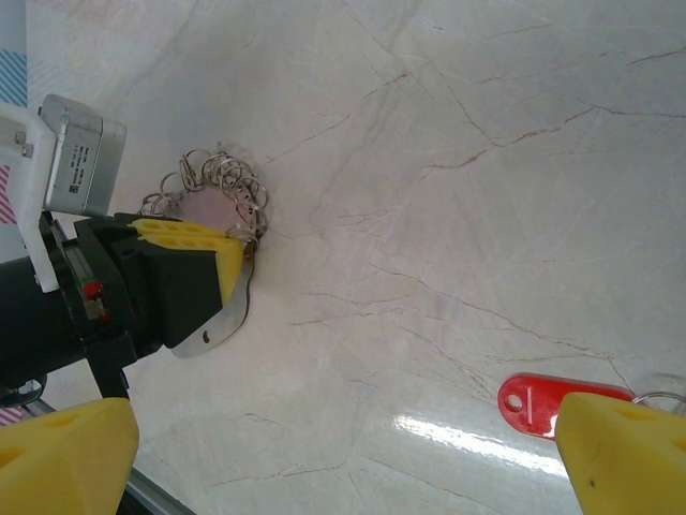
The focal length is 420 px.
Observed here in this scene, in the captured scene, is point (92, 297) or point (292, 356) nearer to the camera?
point (92, 297)

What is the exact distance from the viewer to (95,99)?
433mm

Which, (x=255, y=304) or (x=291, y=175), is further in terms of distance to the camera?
(x=255, y=304)

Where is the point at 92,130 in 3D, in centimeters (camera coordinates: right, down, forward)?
(-9.7, -5.1, 16.6)

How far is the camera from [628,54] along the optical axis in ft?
0.45

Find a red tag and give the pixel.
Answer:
(547, 399)

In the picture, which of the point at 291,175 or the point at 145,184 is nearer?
the point at 291,175

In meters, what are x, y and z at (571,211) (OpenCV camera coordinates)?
(0.084, -0.017, 0.150)

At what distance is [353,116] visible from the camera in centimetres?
21.3

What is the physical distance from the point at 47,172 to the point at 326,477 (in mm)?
199

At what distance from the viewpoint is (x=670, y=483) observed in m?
0.06

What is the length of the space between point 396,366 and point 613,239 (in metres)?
0.10

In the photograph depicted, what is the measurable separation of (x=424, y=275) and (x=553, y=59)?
9.6cm

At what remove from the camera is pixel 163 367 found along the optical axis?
34.7 centimetres

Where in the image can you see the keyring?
[214, 185]

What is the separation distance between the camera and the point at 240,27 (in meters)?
0.27

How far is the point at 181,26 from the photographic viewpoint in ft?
1.05

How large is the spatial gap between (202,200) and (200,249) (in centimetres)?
9.2

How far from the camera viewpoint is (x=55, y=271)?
0.17m
